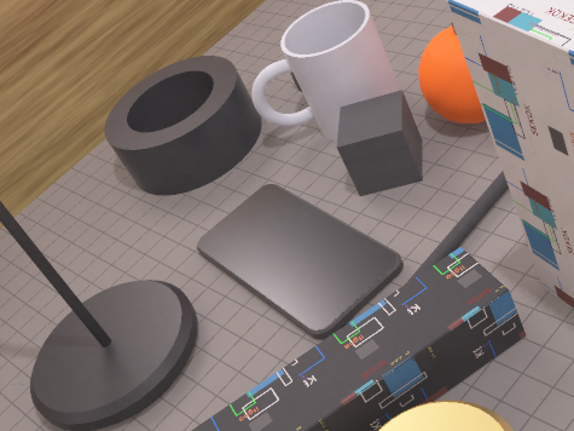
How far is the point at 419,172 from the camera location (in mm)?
649

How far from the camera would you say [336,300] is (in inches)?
23.16

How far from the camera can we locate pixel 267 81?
2.310 ft

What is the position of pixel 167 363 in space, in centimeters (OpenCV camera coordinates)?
(-7.3, 9.1, 59.8)

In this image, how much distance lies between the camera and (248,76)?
2.787ft

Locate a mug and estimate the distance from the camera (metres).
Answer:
(329,69), 0.676 metres

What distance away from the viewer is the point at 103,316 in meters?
0.654

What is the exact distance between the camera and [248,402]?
0.513 meters

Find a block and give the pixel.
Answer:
(380, 143)

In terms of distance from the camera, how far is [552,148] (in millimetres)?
423

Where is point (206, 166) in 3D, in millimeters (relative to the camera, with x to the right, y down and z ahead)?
(-62, -37, 744)

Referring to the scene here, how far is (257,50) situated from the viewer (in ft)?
2.881
